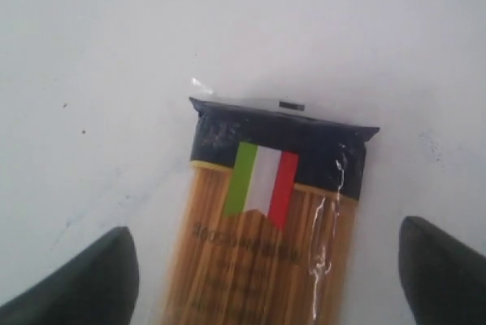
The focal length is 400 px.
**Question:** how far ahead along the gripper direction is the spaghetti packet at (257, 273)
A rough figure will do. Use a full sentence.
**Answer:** The forward offset of the spaghetti packet at (257, 273) from the gripper's fingertips along the gripper's axis is 2 inches.

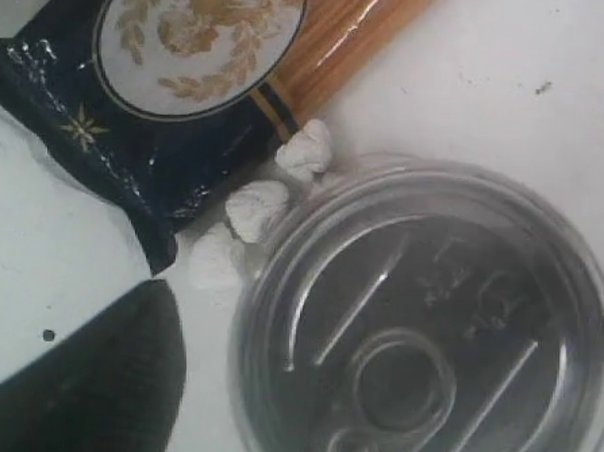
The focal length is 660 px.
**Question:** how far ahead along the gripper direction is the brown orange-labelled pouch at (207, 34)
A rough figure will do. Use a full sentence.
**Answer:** The forward offset of the brown orange-labelled pouch at (207, 34) from the gripper's fingertips along the gripper's axis is 5 inches.

